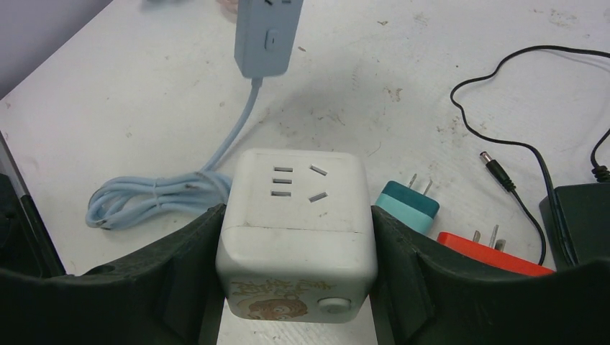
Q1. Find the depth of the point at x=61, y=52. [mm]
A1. 508 mm.

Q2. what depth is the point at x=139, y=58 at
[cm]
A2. 44 cm.

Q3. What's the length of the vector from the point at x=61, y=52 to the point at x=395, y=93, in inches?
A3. 21 in.

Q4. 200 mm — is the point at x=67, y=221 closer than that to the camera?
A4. No.

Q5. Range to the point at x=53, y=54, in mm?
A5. 512 mm.

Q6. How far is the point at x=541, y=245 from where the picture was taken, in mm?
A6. 213 mm.

